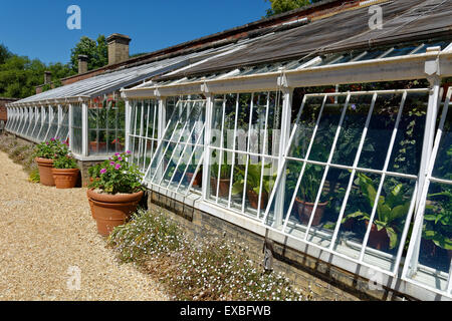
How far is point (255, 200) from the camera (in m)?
3.98
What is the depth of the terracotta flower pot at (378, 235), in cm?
270.3
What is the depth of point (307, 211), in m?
3.33
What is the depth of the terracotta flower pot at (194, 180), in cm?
501.2
